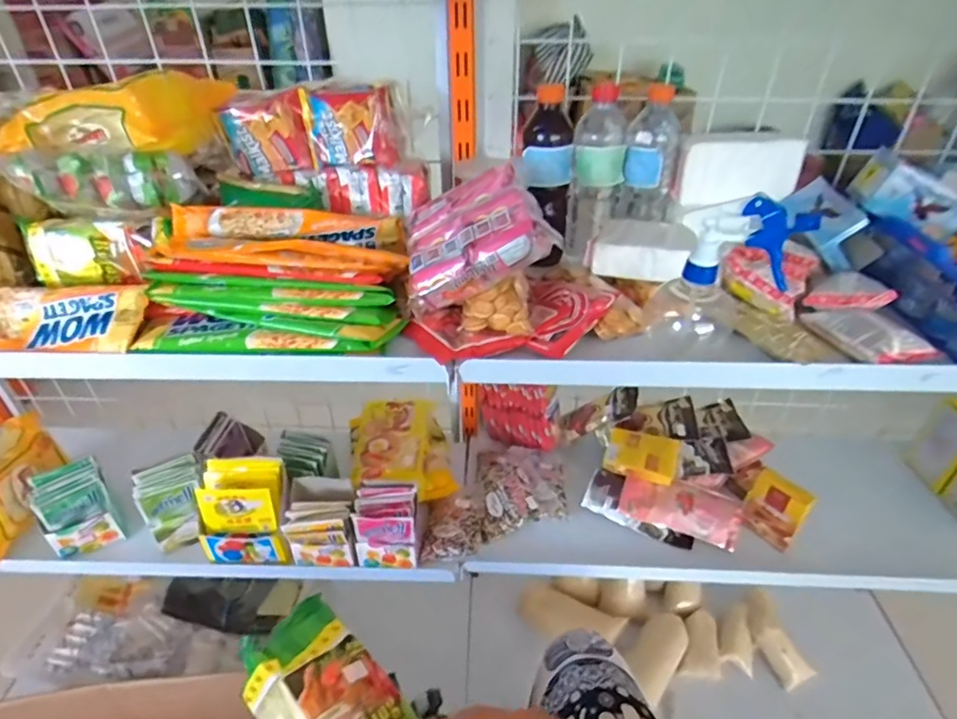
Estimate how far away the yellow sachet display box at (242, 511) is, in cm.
75.6
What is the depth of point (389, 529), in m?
0.710
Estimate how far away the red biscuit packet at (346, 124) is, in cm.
64.1
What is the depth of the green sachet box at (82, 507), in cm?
77.6
